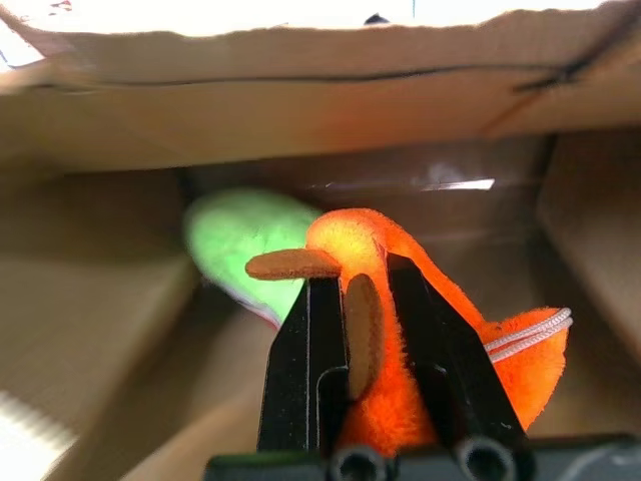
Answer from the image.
How far away from the viewer does the orange plush toy seen at (399, 389) sit in cm?

approx. 6.3 centimetres

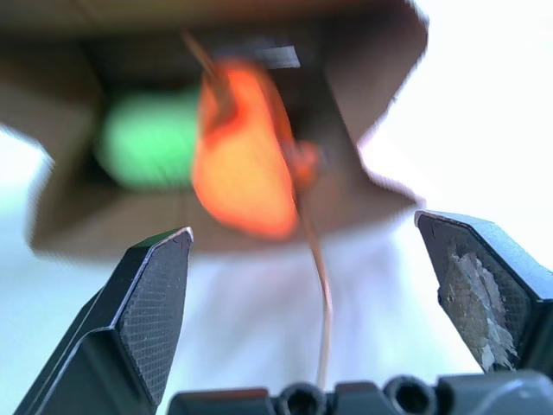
How far away from the viewer does the surface at (215, 73) sit in cm?

approx. 14.8 centimetres

